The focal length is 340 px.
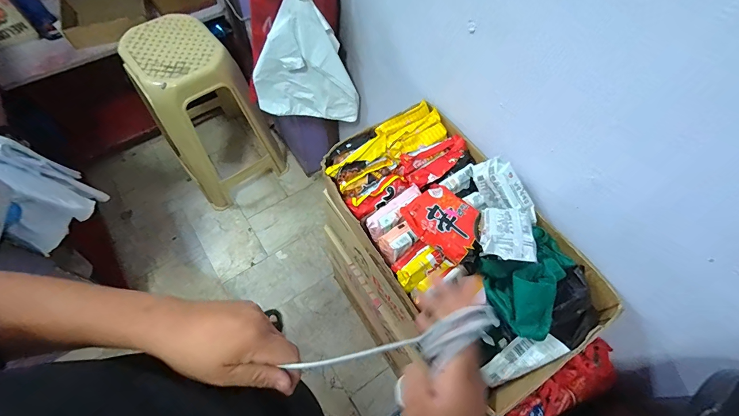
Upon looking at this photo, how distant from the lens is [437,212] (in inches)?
23.38

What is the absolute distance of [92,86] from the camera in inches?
46.26

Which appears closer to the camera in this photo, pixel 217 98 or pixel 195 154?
pixel 195 154

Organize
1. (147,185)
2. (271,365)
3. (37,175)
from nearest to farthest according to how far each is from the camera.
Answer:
(271,365) → (37,175) → (147,185)

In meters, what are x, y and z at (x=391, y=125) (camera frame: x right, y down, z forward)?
(0.046, -0.172, 0.707)

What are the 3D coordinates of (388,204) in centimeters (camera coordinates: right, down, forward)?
(3.7, -0.7, 64.4)

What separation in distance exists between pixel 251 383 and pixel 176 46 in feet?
3.54

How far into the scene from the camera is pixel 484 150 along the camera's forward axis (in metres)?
0.81

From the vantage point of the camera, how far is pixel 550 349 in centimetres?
53.4

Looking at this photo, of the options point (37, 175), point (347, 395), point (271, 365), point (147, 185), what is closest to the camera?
point (271, 365)

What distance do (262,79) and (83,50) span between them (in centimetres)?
67.5

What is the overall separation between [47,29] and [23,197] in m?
0.82

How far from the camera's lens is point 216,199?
1.36 meters

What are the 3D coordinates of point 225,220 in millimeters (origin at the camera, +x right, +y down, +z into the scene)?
(-587, 53, 1372)

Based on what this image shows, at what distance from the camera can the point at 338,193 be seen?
643 millimetres

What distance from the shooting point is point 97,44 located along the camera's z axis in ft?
3.67

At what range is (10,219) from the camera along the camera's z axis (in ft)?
2.31

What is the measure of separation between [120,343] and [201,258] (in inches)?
43.47

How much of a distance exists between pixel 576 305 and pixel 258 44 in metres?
0.92

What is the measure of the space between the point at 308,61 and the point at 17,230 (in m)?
0.76

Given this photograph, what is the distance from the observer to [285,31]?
843 mm

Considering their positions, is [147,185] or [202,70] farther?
[147,185]
